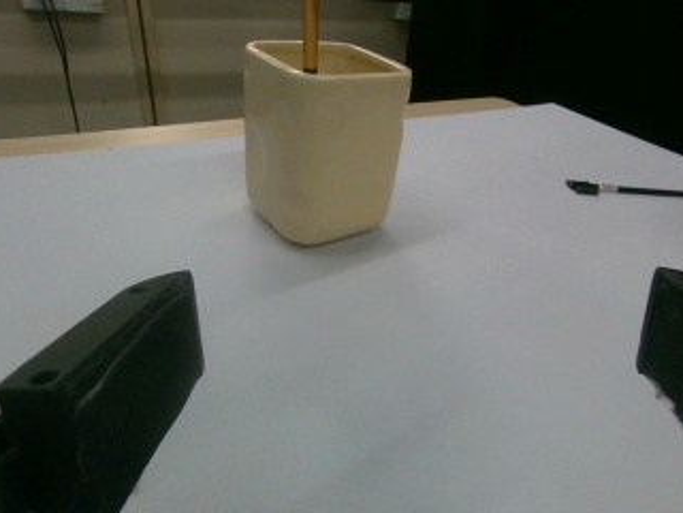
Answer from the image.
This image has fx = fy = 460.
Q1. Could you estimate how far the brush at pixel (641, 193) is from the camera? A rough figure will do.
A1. 43 centimetres

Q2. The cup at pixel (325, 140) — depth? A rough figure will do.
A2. 26 centimetres

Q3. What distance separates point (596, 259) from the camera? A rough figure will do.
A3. 33 centimetres

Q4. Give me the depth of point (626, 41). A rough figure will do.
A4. 101 centimetres

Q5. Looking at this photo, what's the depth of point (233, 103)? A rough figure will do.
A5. 157 centimetres

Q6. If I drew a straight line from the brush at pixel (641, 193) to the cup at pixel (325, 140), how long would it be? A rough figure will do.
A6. 35 centimetres

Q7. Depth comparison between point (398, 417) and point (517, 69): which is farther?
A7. point (517, 69)

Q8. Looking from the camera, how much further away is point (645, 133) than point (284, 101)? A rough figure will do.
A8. 77 centimetres

